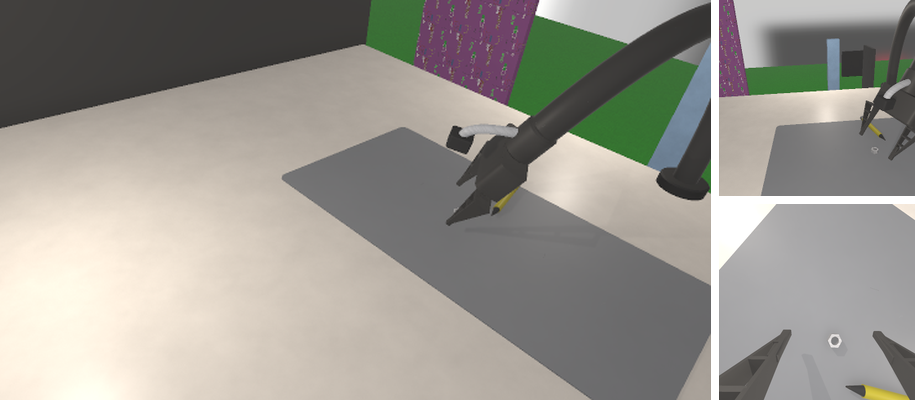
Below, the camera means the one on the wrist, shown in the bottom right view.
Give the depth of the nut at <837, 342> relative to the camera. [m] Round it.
0.13 m

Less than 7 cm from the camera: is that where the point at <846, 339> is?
nope

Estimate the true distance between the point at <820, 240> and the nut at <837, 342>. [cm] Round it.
15 cm

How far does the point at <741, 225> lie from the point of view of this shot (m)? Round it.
0.15 m

